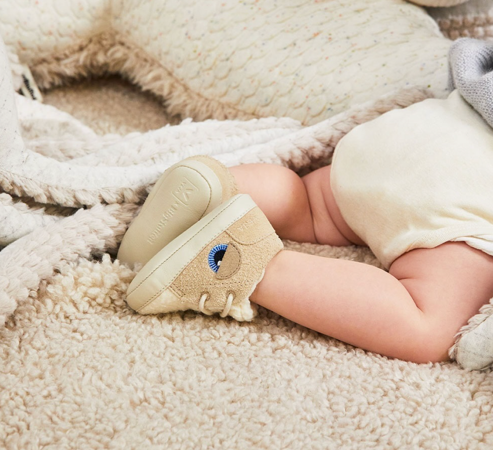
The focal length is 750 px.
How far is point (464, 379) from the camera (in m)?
0.478
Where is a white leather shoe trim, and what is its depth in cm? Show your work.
Pixel: (183, 251)
Opposite edges: (127, 302), (247, 194)
Size in pixels = √((247 - 127)² + (302 - 194)²) = 161 px
Physical size ≈ 10.7 cm
Depth = focal length × physical size / size in pixels = 750 × 10.7 / 161 = 49.8 cm
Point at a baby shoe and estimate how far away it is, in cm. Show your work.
Pixel: (209, 263)
Opposite edges: (135, 310), (271, 226)
Size in pixels = √((271 - 135)² + (310 - 226)²) = 160 px
Physical size ≈ 10.7 cm
Depth = focal length × physical size / size in pixels = 750 × 10.7 / 160 = 50.2 cm
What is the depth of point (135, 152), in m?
0.596
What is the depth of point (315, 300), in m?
0.499
